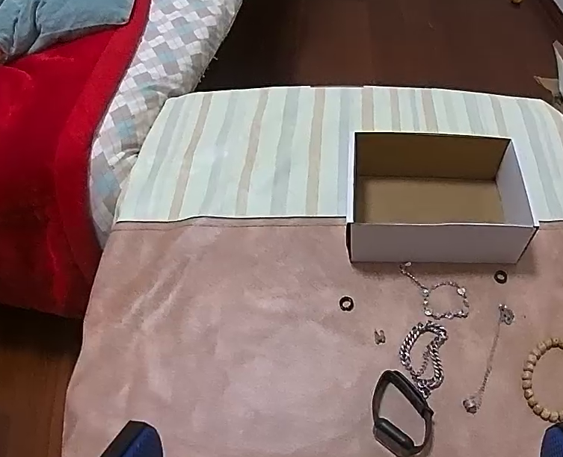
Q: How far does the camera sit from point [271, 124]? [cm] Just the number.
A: 59.7
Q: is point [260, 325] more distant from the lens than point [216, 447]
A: yes
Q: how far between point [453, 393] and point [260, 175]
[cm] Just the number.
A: 32.6
